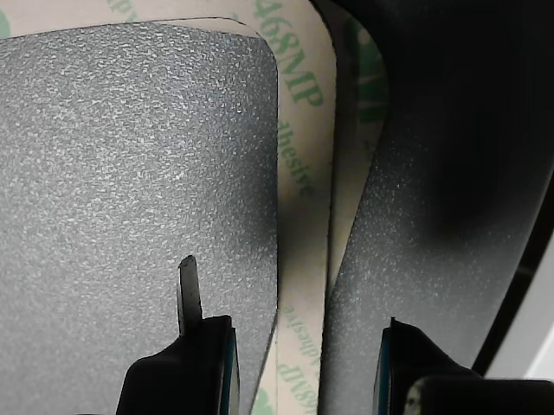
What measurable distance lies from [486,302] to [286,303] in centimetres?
5.8

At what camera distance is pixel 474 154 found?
0.424 ft

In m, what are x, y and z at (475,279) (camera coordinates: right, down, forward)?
(0.049, 0.015, 0.149)

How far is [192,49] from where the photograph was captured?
11.6 centimetres

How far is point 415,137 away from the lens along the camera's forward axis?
4.98 inches

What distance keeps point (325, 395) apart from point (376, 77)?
98 millimetres

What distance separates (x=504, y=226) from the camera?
0.140 metres

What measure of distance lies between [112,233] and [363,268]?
62 mm

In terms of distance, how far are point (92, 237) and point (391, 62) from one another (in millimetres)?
82

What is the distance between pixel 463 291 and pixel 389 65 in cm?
6.6

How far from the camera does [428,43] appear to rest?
0.376 ft

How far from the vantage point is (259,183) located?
133mm

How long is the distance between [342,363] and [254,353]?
25 mm

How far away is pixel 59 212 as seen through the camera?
137 millimetres

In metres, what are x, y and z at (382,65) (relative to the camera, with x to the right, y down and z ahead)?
(0.019, -0.032, 0.116)

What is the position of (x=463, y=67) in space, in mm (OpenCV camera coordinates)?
(37, -33, 118)

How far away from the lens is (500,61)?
117 millimetres

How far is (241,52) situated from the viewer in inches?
4.60
